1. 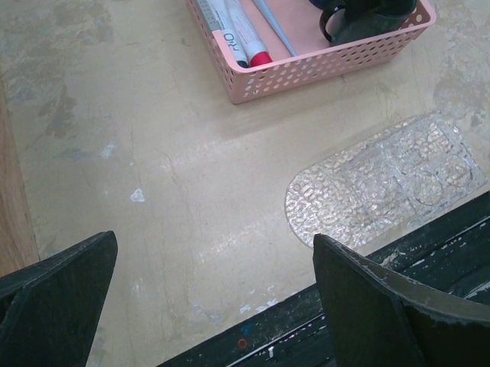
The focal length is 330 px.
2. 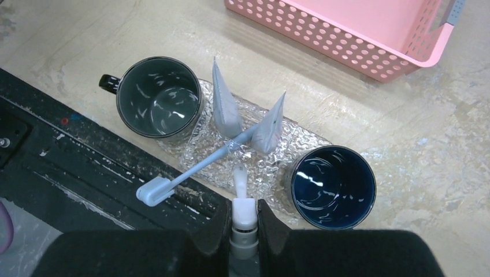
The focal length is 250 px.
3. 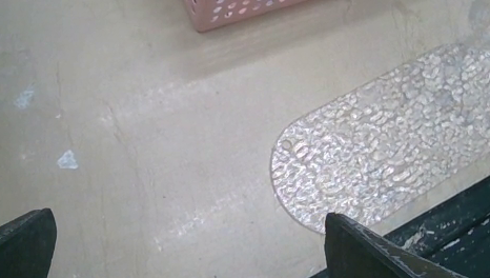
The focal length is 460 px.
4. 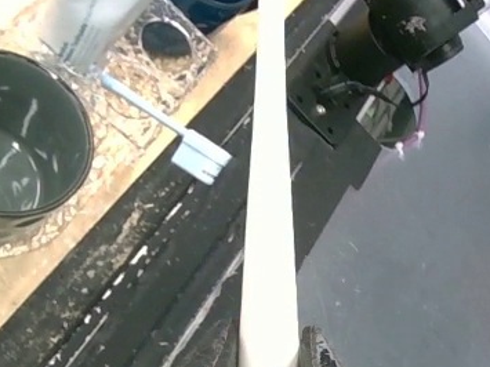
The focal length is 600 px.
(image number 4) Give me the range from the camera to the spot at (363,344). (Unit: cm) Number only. 49.7
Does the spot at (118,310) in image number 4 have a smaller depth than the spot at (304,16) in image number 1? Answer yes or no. yes
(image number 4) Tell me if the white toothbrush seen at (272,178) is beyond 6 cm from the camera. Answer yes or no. yes
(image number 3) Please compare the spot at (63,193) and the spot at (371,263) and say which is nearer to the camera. spot at (371,263)
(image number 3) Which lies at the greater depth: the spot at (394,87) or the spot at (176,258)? spot at (394,87)
